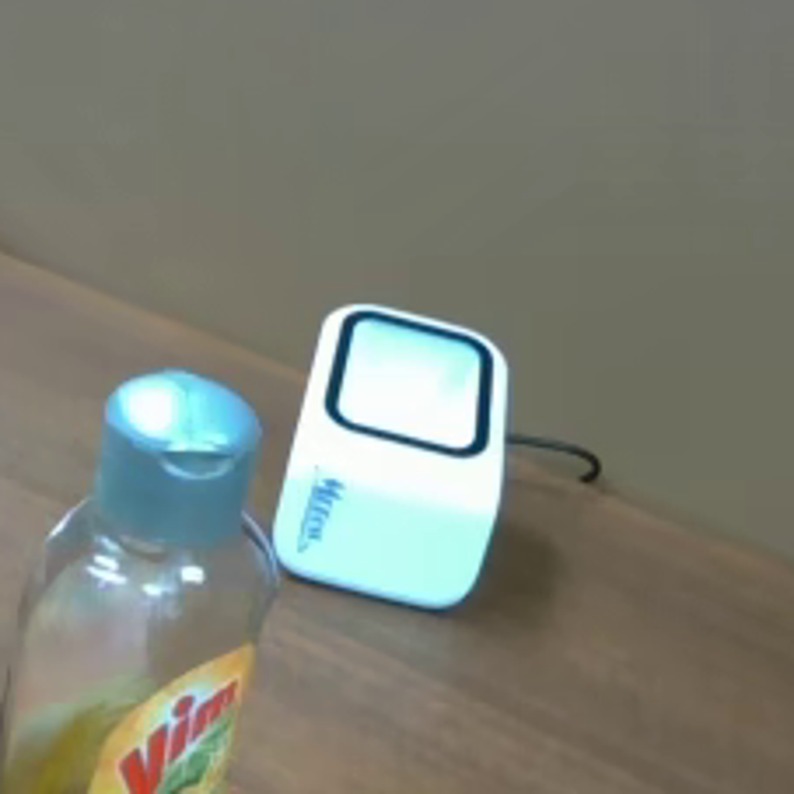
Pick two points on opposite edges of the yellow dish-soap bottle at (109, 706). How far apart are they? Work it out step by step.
Physical span ≈ 4.8 cm
Endpoints: (11, 683), (232, 736)
Span in pixels = √((232 - 11)² + (736 - 683)²) = 227 px
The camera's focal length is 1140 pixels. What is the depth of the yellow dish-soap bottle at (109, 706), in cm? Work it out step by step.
Distance from the camera = focal length × physical span / span in pixels = 1140 × 4.8 / 227 = 24.1 cm
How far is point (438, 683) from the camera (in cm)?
43.9
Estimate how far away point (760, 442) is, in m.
0.597
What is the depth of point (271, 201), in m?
0.667
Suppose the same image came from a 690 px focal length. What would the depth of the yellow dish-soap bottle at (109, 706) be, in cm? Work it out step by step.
Distance from the camera = focal length × physical span / span in pixels = 690 × 4.8 / 227 = 14.6 cm
